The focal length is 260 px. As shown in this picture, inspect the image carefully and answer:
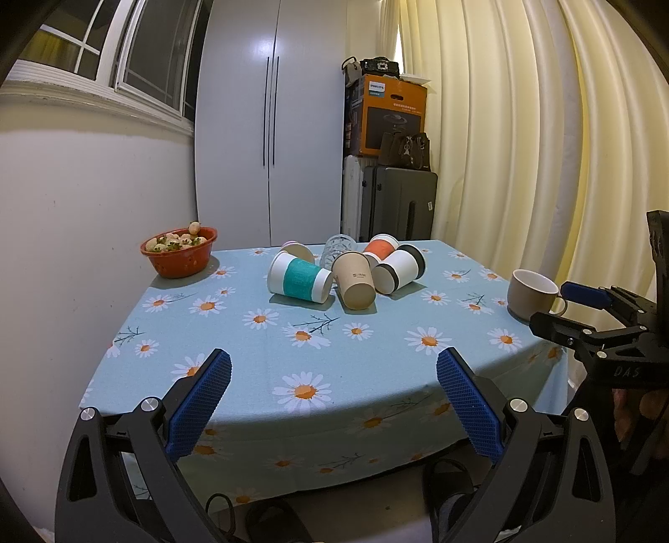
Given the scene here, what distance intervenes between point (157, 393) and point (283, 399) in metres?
0.149

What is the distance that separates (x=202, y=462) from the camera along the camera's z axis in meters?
0.223

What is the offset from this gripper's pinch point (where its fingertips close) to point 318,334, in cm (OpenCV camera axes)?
(-2.3, 4.0, 21.5)

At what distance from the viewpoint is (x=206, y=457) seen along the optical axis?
221mm

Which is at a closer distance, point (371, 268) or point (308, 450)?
point (308, 450)

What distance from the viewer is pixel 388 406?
25.5 centimetres

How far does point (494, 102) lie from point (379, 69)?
0.722 meters

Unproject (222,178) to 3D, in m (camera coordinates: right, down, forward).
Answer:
(-0.742, -0.660, 1.492)

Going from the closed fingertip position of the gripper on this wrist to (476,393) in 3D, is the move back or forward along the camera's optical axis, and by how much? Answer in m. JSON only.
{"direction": "back", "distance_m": 0.055}

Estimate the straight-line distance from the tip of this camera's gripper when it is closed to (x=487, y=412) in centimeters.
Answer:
8.2

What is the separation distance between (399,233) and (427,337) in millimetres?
1148

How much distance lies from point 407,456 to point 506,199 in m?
1.079

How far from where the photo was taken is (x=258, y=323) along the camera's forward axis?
36.2 centimetres

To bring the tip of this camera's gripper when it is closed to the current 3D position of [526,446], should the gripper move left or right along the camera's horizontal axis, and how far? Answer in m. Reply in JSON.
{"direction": "right", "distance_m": 0.053}

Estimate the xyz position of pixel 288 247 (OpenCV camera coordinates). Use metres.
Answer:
(-0.086, -0.059, 0.462)

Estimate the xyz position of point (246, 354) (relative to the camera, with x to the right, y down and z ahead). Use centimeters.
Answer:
(-11.1, 9.3, 30.0)

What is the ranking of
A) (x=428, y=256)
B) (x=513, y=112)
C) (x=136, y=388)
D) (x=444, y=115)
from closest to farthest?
1. (x=136, y=388)
2. (x=428, y=256)
3. (x=513, y=112)
4. (x=444, y=115)

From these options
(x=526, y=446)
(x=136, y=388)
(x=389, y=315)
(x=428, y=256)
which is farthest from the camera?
(x=428, y=256)

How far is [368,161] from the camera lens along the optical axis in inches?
58.87

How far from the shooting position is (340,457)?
28.7 cm

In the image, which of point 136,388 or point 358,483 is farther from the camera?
point 358,483

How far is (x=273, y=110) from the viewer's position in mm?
1381

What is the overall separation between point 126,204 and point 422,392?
1030 mm

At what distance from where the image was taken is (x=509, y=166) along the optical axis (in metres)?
0.888

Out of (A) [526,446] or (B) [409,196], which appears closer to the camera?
(A) [526,446]

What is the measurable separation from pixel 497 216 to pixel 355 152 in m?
0.937

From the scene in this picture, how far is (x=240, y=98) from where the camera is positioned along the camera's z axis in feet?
4.216
